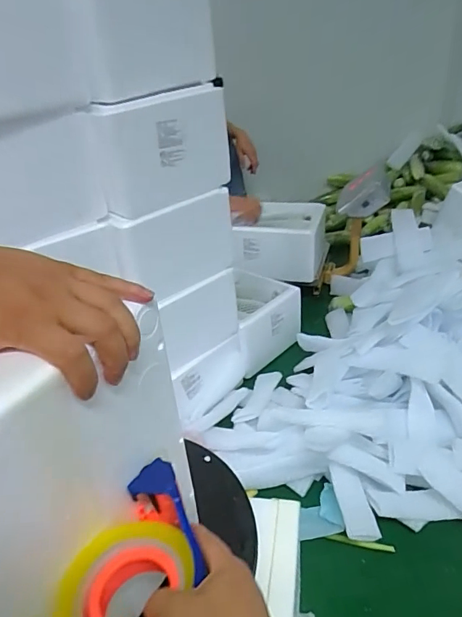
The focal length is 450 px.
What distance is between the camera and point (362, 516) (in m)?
0.812

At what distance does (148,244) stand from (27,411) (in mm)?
711

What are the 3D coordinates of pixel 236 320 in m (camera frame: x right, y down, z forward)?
(0.015, 0.033, 1.135)

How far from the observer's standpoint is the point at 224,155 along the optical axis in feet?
2.984

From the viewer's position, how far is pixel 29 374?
310mm

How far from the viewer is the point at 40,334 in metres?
0.321

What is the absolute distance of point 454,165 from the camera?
1.928m

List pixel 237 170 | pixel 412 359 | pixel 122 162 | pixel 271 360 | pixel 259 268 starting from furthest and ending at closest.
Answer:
pixel 237 170 → pixel 259 268 → pixel 271 360 → pixel 412 359 → pixel 122 162

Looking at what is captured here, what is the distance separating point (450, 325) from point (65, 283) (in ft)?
3.113

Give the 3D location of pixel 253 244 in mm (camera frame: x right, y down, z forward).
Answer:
(75, -203, 1493)

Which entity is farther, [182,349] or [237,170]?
[237,170]

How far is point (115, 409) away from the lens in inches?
14.72

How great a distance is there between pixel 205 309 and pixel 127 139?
380 millimetres

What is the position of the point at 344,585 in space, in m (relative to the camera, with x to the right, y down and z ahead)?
(0.200, 0.488, 0.751)

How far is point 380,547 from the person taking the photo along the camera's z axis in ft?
2.617

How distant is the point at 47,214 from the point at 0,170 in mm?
123

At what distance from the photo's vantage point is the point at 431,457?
0.877 m

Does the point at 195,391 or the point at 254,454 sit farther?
the point at 195,391

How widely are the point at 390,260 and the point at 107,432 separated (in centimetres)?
120.7

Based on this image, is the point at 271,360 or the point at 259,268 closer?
the point at 271,360

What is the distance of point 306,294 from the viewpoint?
5.299 ft

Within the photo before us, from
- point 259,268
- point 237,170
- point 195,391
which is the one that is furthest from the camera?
point 237,170

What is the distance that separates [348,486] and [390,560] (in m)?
0.145
